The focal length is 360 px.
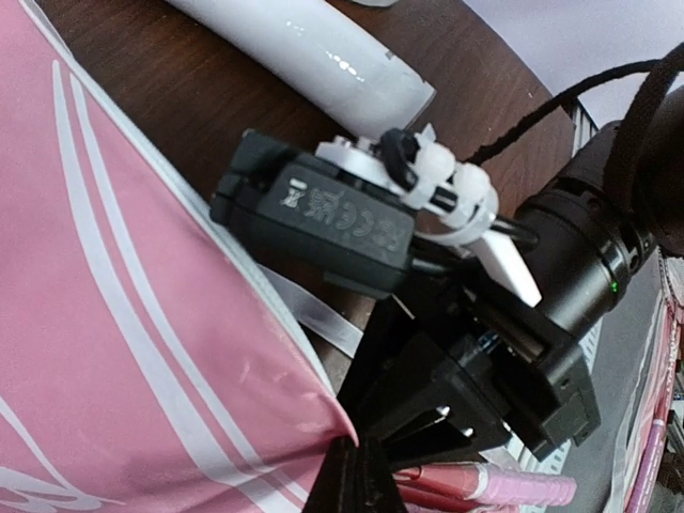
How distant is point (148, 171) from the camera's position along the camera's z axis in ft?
0.403

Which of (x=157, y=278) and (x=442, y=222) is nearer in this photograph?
(x=442, y=222)

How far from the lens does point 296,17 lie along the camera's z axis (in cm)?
19.4

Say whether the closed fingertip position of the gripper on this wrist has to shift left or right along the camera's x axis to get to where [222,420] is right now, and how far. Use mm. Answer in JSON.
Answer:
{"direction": "left", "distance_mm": 52}

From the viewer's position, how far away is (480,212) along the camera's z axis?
0.275 ft

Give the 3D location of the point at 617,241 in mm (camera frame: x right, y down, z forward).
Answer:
(97, -10, 107)

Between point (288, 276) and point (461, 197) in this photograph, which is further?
point (288, 276)

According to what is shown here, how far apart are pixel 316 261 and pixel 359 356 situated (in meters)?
0.066

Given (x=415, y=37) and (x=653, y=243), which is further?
(x=415, y=37)

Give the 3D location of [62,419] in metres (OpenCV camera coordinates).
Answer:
(-0.129, 0.068, 0.115)

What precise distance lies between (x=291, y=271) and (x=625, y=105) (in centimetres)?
60.9

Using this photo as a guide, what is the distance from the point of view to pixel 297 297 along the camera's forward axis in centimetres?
22.0

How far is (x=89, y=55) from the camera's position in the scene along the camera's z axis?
179 millimetres

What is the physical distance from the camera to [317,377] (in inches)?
4.74

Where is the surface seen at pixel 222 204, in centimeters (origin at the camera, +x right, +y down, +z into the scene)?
(-3.0, -1.4, 7.9)

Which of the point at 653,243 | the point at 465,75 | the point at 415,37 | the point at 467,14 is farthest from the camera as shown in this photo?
the point at 467,14

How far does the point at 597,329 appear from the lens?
37.5 centimetres

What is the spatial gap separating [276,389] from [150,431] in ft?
0.213

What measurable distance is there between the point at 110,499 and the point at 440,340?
0.164 m

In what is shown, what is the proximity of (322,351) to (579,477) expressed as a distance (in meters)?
0.366

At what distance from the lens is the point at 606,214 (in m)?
0.109

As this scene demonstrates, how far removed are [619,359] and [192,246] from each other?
1.738 feet

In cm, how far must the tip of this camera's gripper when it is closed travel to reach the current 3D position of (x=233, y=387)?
5.8

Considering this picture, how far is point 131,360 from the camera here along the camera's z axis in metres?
0.129

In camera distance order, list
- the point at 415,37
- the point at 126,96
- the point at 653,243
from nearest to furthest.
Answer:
the point at 653,243 < the point at 126,96 < the point at 415,37

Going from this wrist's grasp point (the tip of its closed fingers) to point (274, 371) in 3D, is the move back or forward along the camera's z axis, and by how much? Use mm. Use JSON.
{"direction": "forward", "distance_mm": 30}

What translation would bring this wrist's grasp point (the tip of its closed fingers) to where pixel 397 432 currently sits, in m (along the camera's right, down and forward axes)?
(0.017, 0.013, 0.041)
